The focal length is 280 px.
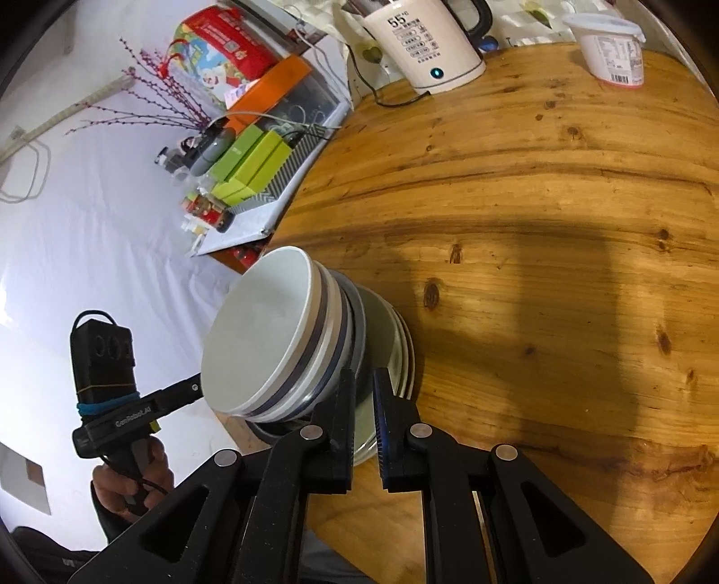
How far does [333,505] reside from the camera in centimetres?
17.4

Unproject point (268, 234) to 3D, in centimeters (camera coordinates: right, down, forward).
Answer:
(-18.3, -14.3, 52.3)

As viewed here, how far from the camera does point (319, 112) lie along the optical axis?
61.7 centimetres

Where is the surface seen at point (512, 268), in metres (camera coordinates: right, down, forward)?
(0.107, -0.025, 0.169)

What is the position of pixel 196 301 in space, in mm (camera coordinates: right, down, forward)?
(-709, -17, 1060)

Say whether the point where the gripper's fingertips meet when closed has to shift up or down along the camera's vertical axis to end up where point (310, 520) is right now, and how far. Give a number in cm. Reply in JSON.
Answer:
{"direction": "down", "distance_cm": 14.6}

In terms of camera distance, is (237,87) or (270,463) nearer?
(270,463)

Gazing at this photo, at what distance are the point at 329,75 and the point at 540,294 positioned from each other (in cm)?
79.1

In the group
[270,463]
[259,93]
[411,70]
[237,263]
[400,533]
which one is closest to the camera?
[270,463]

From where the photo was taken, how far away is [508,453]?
0.060 metres

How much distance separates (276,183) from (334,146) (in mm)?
145

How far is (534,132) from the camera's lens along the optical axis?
19.5cm

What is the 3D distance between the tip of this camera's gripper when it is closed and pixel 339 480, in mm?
66

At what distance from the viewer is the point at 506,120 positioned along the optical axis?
0.225m

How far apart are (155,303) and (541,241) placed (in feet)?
4.084

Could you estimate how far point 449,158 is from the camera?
256 mm

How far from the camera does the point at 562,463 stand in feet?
0.329

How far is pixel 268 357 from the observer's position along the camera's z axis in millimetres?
169

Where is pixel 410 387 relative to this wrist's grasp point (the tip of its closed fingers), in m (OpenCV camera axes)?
(0.031, 0.016, 0.038)

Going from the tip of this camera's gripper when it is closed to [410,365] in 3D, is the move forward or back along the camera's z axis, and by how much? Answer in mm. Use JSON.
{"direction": "forward", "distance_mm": 46}

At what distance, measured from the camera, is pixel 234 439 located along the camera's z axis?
0.949ft

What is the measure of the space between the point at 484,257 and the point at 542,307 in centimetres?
5.9

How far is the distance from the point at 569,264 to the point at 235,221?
77.3 centimetres

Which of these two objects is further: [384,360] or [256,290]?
[256,290]

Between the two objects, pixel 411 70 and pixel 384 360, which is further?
pixel 411 70

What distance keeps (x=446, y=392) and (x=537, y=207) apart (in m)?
0.155

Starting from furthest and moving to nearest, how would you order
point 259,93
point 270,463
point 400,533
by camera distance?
point 259,93, point 400,533, point 270,463
